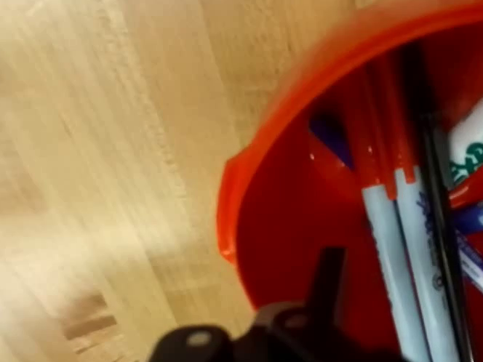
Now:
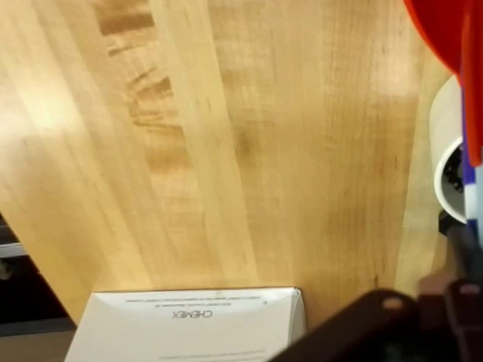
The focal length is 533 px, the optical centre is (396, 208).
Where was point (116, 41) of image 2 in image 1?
[81, 342]
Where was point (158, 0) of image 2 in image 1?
[118, 304]
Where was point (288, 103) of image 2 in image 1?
hidden
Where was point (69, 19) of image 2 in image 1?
[33, 334]
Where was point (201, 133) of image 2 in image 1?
out of view
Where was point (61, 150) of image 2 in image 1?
out of view
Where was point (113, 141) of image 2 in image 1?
out of view
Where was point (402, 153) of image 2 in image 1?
out of view
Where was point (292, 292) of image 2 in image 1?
out of view
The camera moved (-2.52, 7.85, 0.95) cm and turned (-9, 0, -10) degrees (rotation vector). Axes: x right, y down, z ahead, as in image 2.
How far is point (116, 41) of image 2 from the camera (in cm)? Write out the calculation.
Same point in image 1: (81, 342)
Lens distortion: small
Without the rotation = (81, 342) rotated by (9, 0, 10) degrees = (76, 201)
Parallax in y = 201 − 41 = 160 px
Pixels from centre = 201 − 208 = -7 px
Depth = (focal length × move down − pixels from centre × move ahead) ÷ parallax = (533 × 7.85 − (-7) × 0.95) ÷ 160 = (4184.05 − (-6.65)) ÷ 160 = 4190.7 ÷ 160 = 26.2 cm
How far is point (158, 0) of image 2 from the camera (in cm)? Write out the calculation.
Same point in image 1: (118, 304)
Lens distortion: small
Without the rotation = (118, 304) rotated by (9, 0, 10) degrees = (115, 171)
Parallax in y = 171 − 0 = 171 px
Pixels from centre = 171 − 208 = -37 px
Depth = (focal length × move down − pixels from centre × move ahead) ÷ parallax = (533 × 7.85 − (-37) × 0.95) ÷ 171 = (4184.05 − (-35.15)) ÷ 171 = 4219.2 ÷ 171 = 24.7 cm
